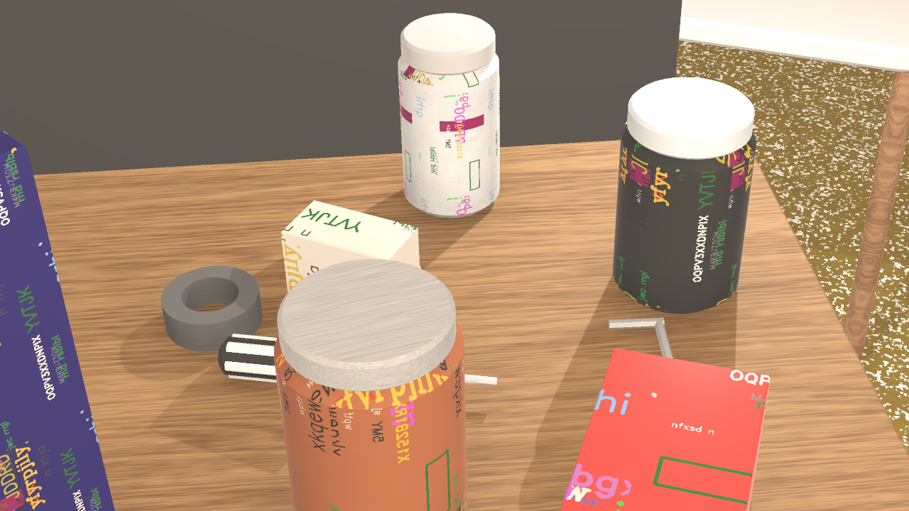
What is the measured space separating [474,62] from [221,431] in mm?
258

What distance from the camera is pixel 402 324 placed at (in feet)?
1.766

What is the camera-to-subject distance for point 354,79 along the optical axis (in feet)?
3.670

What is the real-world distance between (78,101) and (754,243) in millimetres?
600

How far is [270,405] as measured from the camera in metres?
0.688

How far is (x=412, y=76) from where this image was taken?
0.775 meters

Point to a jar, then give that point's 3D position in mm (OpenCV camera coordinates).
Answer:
(372, 390), at (-33, 54, 527)

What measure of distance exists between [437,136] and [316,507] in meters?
0.286

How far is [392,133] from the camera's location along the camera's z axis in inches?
45.37

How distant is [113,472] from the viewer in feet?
2.134

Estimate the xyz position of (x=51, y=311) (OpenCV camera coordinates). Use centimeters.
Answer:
(-15.8, 2.2, 51.5)

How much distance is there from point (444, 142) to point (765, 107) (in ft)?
5.261

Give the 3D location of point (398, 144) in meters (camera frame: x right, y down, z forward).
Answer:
(-0.050, -0.098, 1.159)

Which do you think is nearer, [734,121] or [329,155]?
[734,121]

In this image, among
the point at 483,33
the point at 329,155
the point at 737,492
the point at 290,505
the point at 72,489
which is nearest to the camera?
the point at 737,492

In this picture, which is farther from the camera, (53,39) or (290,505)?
(53,39)

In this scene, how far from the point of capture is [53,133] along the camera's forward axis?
112.5 cm

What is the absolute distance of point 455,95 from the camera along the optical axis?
0.771 metres
